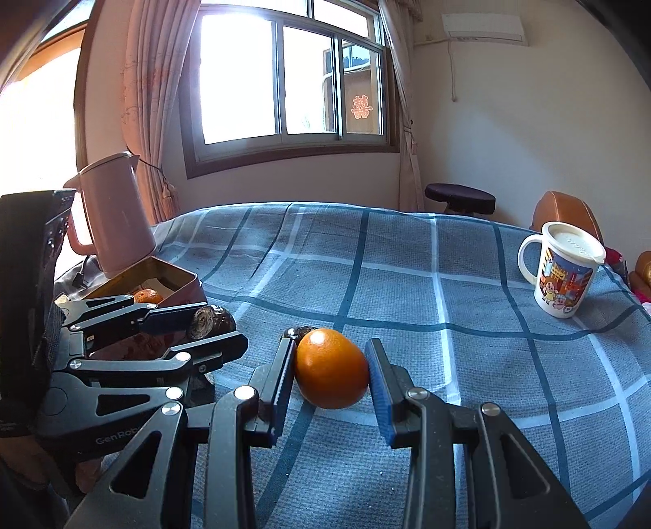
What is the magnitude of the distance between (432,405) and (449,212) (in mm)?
2034

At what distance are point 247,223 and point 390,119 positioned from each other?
2.085 m

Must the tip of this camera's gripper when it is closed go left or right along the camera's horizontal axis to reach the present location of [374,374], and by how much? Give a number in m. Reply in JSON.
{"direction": "right", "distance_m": 0.017}

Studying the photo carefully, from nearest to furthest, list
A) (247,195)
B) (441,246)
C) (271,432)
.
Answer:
(271,432) < (441,246) < (247,195)

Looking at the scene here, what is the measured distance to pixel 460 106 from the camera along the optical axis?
1628 mm

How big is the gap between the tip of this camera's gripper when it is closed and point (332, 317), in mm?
121

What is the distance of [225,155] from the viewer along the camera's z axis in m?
1.118

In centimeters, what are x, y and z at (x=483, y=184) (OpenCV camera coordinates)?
(141.6, -87.7, 183.4)

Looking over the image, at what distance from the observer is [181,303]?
215 millimetres

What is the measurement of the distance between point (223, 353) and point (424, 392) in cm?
10.9

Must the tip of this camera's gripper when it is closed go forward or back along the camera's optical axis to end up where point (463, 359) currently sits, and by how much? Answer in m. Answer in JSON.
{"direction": "forward", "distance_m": 0.051}

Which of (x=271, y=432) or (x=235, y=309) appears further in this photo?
(x=235, y=309)

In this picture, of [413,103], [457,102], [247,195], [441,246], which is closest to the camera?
[441,246]

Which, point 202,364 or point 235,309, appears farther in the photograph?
point 235,309

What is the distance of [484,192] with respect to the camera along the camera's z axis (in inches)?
66.75

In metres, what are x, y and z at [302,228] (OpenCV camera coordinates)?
(-0.040, -0.079, 0.373)

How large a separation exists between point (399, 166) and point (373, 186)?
17.35 inches

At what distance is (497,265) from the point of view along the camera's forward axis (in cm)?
28.9

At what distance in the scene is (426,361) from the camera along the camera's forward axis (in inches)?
7.48

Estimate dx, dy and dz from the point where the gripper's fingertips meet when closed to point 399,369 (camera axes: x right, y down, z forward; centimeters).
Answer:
(2.7, -0.1, -3.6)

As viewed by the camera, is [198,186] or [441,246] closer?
[441,246]

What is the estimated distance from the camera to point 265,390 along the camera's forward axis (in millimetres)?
78

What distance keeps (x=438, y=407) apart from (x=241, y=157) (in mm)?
1358

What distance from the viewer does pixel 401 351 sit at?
0.204 m

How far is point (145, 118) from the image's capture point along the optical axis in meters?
0.642

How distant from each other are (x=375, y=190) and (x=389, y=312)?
77.11 inches

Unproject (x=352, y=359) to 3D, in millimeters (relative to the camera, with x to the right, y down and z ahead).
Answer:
(10, 34, 102)
